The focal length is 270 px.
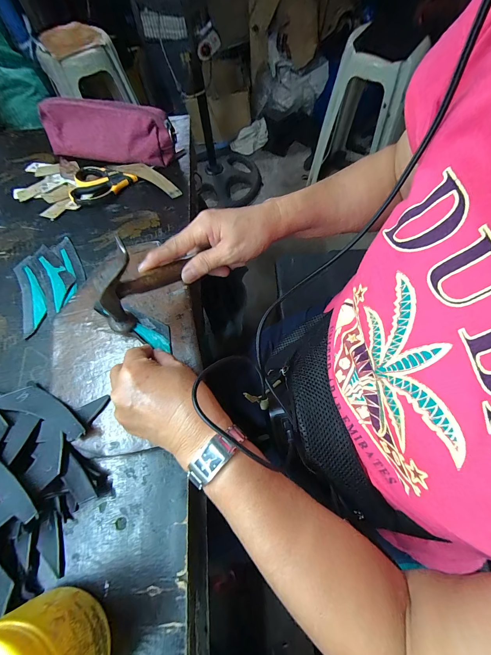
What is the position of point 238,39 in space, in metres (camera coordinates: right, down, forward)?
(-0.027, -1.376, 1.441)

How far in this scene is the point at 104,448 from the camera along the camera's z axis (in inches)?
10.85

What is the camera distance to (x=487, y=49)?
0.162 m

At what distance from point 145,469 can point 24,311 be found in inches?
10.94

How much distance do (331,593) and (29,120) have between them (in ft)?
6.732

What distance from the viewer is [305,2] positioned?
1.259 metres

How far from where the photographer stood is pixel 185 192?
1.530ft

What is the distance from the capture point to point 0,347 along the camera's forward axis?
0.362 metres

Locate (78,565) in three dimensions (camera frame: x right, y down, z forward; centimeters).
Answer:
(-15.8, 22.6, 24.3)

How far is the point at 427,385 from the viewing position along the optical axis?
159 millimetres

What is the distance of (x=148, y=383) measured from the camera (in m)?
0.224

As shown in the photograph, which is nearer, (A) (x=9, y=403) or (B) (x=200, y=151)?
(A) (x=9, y=403)

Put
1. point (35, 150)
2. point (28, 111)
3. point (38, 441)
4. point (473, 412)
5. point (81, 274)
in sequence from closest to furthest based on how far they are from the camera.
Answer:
1. point (473, 412)
2. point (38, 441)
3. point (81, 274)
4. point (35, 150)
5. point (28, 111)

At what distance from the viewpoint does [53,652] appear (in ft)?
0.547

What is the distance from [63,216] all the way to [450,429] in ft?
1.848

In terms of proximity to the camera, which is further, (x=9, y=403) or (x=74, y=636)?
(x=9, y=403)

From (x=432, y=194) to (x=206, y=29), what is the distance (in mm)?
1218

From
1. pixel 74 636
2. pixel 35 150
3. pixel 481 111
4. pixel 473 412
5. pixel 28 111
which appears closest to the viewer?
pixel 473 412

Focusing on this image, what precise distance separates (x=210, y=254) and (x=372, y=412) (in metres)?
0.221

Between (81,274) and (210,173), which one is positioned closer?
(81,274)

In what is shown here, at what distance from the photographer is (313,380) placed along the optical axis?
0.988ft

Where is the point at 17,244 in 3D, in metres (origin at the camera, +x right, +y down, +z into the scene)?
(-0.349, -0.122, 0.439)

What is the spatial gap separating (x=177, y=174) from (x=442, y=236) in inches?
17.26
